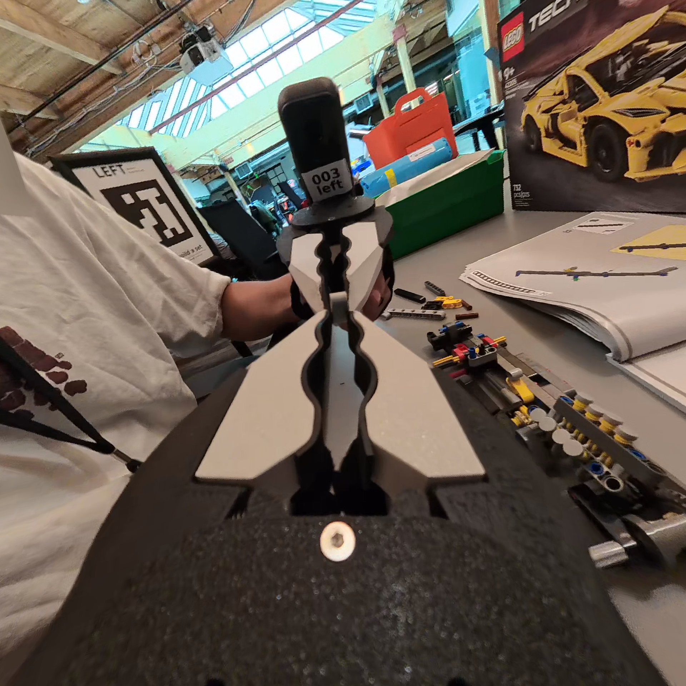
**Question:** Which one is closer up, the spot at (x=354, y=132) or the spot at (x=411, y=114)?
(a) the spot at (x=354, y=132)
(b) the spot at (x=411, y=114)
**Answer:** b

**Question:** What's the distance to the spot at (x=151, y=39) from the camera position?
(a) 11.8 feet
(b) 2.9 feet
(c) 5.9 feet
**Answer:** a

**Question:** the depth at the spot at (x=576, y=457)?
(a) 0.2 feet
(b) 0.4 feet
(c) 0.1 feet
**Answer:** b

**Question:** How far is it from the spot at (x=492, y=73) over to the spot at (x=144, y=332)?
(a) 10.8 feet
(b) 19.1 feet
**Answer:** b

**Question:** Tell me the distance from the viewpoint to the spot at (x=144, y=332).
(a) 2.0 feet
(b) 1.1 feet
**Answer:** b

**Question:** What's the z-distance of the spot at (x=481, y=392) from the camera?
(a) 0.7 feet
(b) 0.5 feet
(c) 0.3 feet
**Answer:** a

